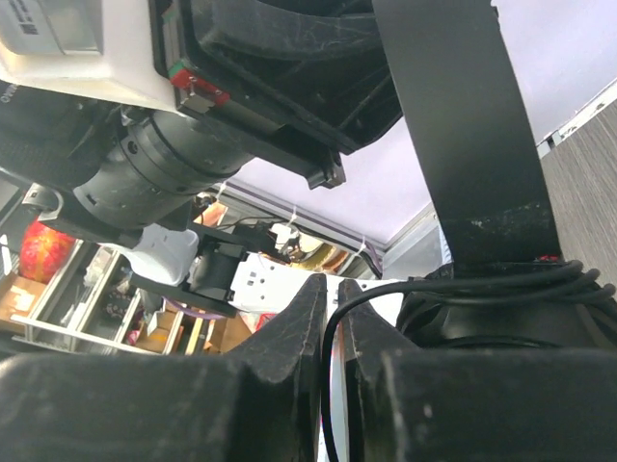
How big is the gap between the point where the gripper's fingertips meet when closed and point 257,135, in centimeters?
6.5

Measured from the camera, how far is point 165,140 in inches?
7.23

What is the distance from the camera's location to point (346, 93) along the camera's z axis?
0.175 meters

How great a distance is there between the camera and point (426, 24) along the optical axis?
9.1cm

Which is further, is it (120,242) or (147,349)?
(147,349)

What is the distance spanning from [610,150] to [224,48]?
18.04 inches

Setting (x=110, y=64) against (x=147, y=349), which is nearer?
(x=110, y=64)

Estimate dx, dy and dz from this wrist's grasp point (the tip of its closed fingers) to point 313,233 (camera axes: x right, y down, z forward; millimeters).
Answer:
(3, -15, 625)

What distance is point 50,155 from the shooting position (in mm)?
188

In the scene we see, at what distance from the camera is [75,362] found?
0.036 meters

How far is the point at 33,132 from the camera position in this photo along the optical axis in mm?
178

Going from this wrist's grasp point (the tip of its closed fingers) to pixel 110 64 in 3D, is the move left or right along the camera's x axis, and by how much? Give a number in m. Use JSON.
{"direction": "left", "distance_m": 0.065}

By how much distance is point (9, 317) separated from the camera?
3.261 meters

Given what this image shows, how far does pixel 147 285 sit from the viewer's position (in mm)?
471

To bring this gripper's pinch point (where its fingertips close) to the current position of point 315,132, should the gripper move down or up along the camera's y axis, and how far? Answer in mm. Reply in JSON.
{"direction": "up", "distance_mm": 62}

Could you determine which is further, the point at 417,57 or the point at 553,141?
the point at 553,141

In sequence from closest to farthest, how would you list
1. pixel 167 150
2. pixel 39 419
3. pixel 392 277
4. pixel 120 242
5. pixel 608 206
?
1. pixel 39 419
2. pixel 167 150
3. pixel 120 242
4. pixel 608 206
5. pixel 392 277

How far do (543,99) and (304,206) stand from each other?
16.39 inches

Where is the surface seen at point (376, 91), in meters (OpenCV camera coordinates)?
(0.030, -0.060, 0.179)

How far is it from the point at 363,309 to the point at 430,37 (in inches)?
2.62

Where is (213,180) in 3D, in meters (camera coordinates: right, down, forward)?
(-0.045, -0.024, 0.202)

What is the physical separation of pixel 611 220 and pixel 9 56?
473 mm

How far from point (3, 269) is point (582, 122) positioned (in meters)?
4.160

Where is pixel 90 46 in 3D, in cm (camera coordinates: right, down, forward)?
(-6.0, -5.1, 12.0)

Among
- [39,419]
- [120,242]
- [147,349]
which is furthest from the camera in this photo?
[147,349]

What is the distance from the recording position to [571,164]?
18.39 inches

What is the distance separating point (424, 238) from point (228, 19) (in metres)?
0.615
